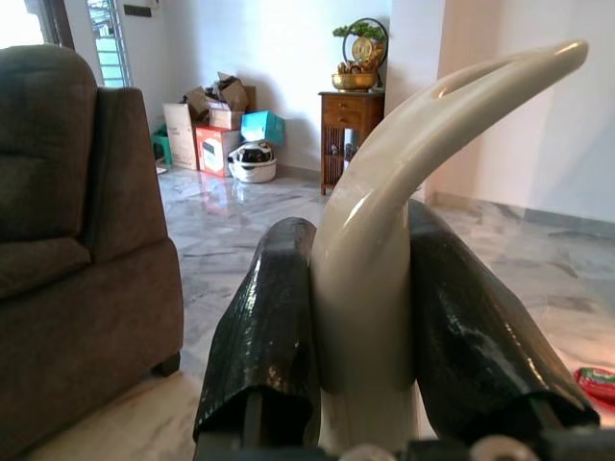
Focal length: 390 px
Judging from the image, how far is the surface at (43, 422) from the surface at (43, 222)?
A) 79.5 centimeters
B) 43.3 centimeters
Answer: B) 43.3 centimeters
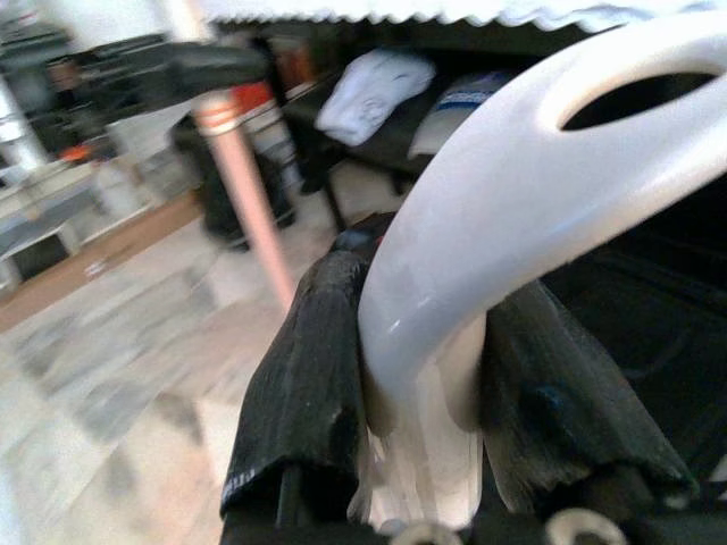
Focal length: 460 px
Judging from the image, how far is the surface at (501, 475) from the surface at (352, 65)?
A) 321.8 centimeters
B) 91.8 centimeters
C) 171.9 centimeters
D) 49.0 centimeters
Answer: B) 91.8 centimeters
